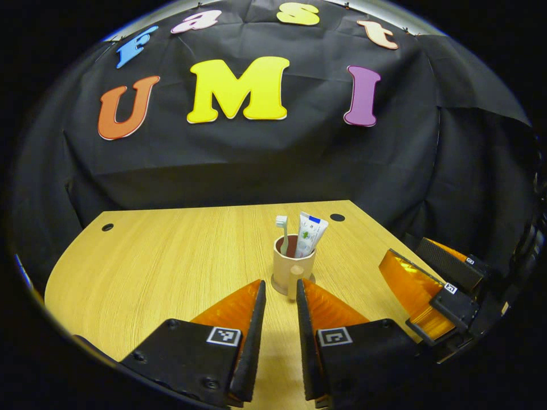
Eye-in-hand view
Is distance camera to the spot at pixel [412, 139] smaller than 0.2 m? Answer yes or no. No.
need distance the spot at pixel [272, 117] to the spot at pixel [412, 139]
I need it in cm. Roughly 61.4 cm.
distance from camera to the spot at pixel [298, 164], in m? Roughly 0.621 m.
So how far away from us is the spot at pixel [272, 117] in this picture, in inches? Roughly 21.0 in.
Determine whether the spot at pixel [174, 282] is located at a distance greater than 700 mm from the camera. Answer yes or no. No.
